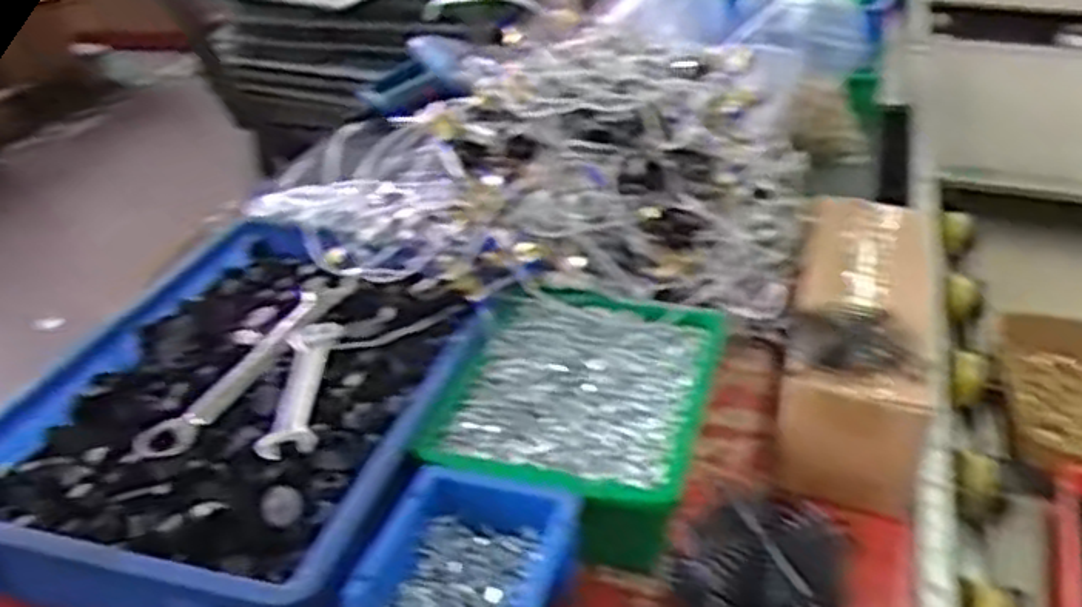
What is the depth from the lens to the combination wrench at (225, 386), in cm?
76.0
